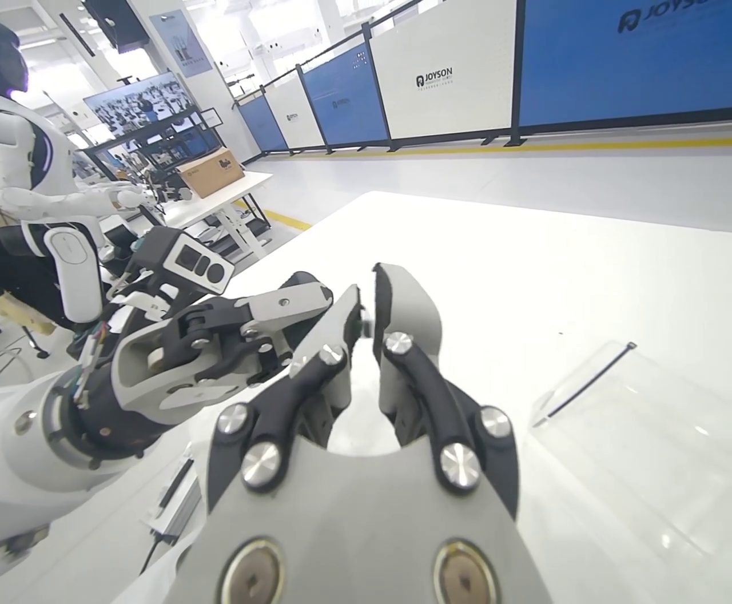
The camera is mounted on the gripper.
Quick one: point 644,60 or point 214,80, which is farther out from the camera? Answer: Point 214,80
Quick one: point 640,131 or point 657,64, which is farther out from the camera? Answer: Point 640,131
Quick one: point 249,416 or point 576,419, which is farther out from the camera? Answer: Point 576,419
Let me know the depth of point 538,351. Answer: Approx. 0.26 metres
